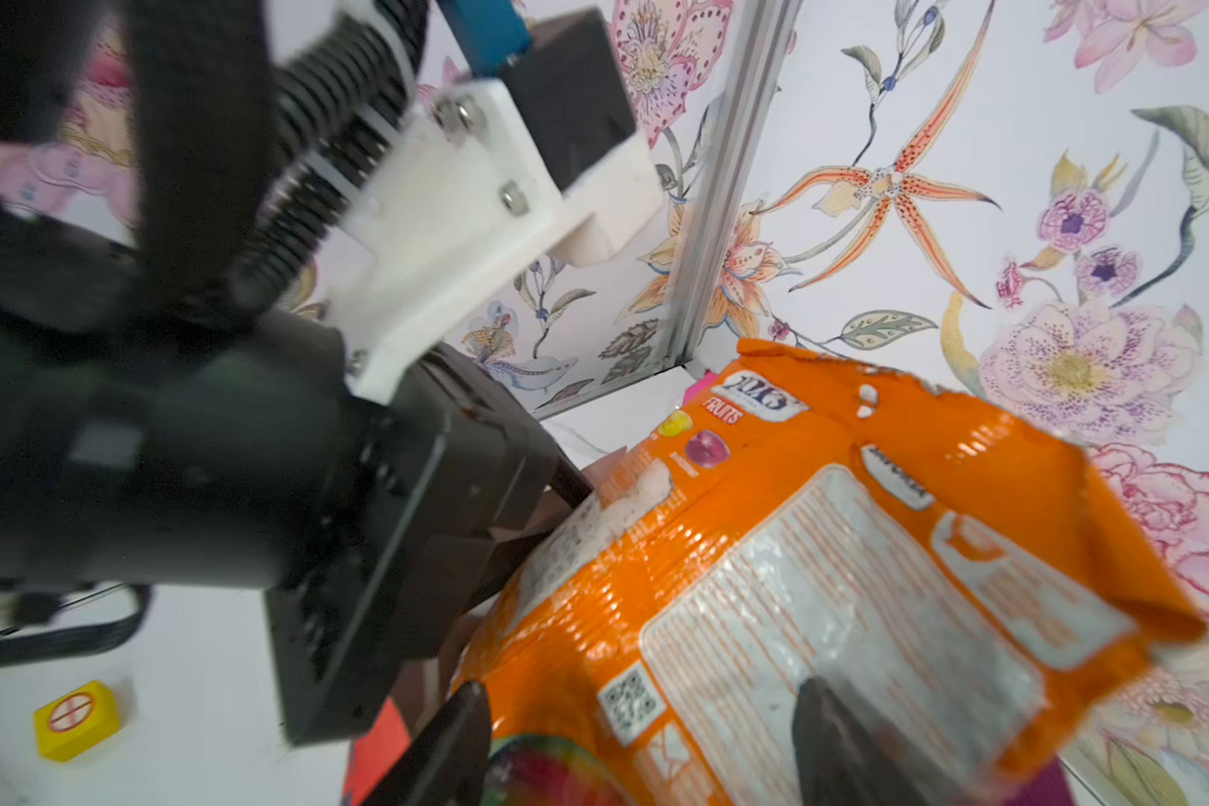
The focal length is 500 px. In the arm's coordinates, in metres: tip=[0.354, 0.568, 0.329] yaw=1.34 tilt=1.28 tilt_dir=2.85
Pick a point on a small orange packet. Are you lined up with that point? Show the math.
Small orange packet: pixel (843, 525)
Going straight down, the gripper lands at: (632, 736)
Gap right in the picture ≈ 0.042 m
Gap up in the picture ≈ 0.032 m
Picture right, in the arm's axes = (cos(yaw), sin(yaw)) = (cos(1.34), sin(1.34)) = (0.229, 0.973)
Picture up, in the arm's axes = (-sin(yaw), cos(yaw)) = (-0.973, 0.229)
Move = gap right × picture right + gap up × picture up = 0.042 × (0.229, 0.973) + 0.032 × (-0.973, 0.229) = (-0.022, 0.048) m
Target = tip + move = (0.354, 0.568) + (-0.022, 0.048) = (0.332, 0.616) m
Distance to move = √((-0.022)² + 0.048²) = 0.053 m
Lined up (within 0.02 m)? 0.053 ≥ 0.02, so no
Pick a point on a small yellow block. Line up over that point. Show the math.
Small yellow block: pixel (79, 720)
Going straight down, the gripper lands at: (632, 736)
Gap right in the picture ≈ -0.298 m
Gap up in the picture ≈ 0.070 m
Picture right, in the arm's axes = (cos(yaw), sin(yaw)) = (cos(1.34), sin(1.34)) = (0.229, 0.973)
Picture up, in the arm's axes = (-sin(yaw), cos(yaw)) = (-0.973, 0.229)
Move = gap right × picture right + gap up × picture up = -0.298 × (0.229, 0.973) + 0.070 × (-0.973, 0.229) = (-0.136, -0.274) m
Target = tip + move = (0.354, 0.568) + (-0.136, -0.274) = (0.218, 0.294) m
Distance to move = √((-0.136)² + (-0.274)²) = 0.306 m
Lined up before moving (within 0.02 m)? 0.306 ≥ 0.02, so no
